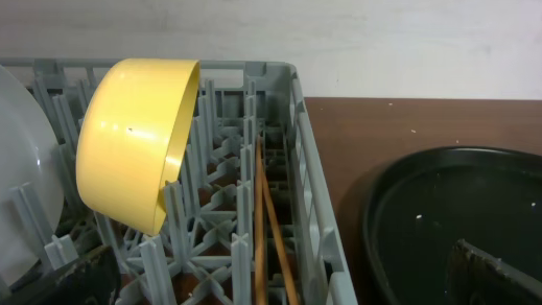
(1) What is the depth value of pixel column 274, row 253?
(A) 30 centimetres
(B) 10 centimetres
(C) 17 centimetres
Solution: A
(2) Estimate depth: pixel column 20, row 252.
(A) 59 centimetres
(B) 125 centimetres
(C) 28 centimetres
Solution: C
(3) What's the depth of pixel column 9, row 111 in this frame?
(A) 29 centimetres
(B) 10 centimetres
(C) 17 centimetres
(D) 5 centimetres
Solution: A
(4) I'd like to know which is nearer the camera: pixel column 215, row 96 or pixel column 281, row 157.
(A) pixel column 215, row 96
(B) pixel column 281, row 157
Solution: B
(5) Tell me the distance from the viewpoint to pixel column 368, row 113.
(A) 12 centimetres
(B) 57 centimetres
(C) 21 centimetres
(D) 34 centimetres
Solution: B
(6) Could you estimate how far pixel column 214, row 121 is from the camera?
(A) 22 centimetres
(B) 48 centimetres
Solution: B
